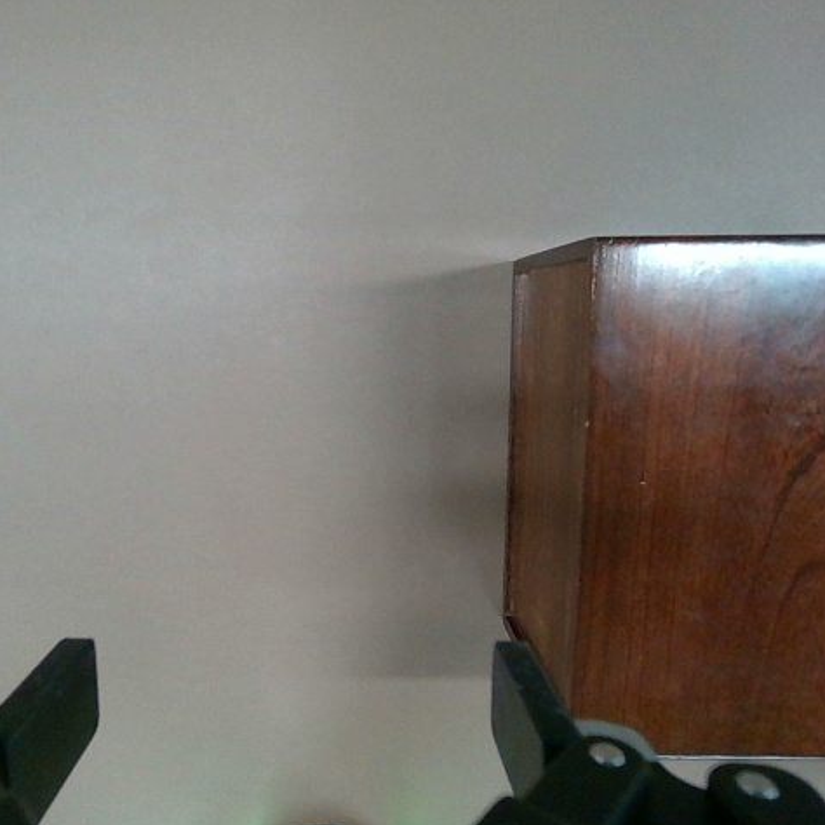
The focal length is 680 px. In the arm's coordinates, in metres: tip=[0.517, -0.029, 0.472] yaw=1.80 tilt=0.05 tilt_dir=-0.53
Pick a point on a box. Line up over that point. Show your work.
Box: pixel (716, 503)
Where the gripper would land: (343, 425)
Gap right in the image ~ 0.240 m
Gap up in the image ~ -0.026 m
Image right, in the arm's axes = (cos(yaw), sin(yaw)) = (cos(1.80), sin(1.80)) = (-0.227, 0.974)
Image up, in the arm's axes = (-sin(yaw), cos(yaw)) = (-0.974, -0.227)
Move = gap right * image right + gap up * image up = 0.240 * (-0.227, 0.974) + (-0.026) * (-0.974, -0.227) = (-0.029, 0.240) m
Goal = tip + move = (0.517, -0.029) + (-0.029, 0.240) = (0.488, 0.211) m
Length of the move = sqrt((-0.029)**2 + 0.240**2) = 0.242 m
Already lined up (within 0.02 m)? 0.242 >= 0.02, so no
